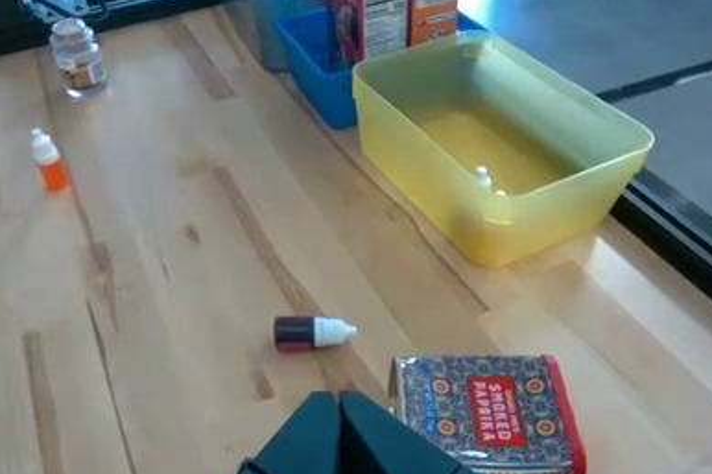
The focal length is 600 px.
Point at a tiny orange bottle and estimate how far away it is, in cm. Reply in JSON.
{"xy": [54, 170], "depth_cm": 47.1}
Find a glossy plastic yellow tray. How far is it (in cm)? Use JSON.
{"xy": [474, 115], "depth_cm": 50.2}
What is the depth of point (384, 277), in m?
0.397
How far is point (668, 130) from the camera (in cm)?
183.2
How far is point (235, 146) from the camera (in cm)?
50.3
